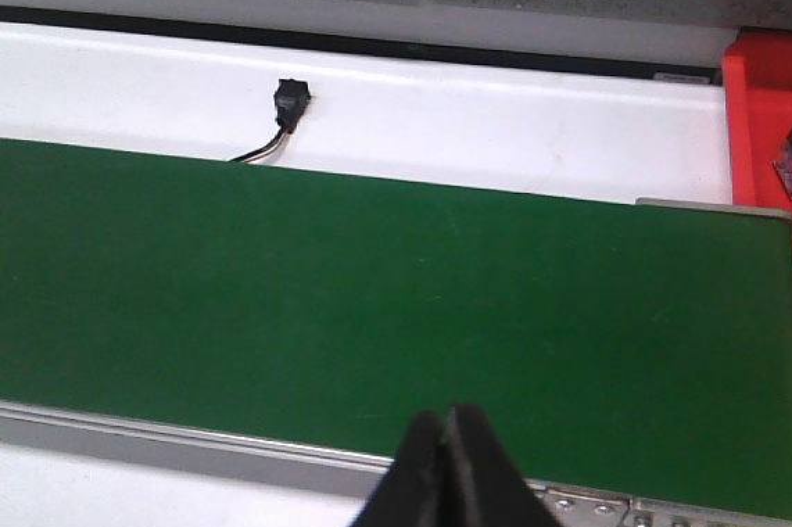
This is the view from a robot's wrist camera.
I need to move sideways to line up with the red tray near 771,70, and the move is 0.218 metres right.
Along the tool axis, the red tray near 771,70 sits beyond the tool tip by 0.388 metres.
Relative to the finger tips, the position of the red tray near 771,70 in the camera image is higher.
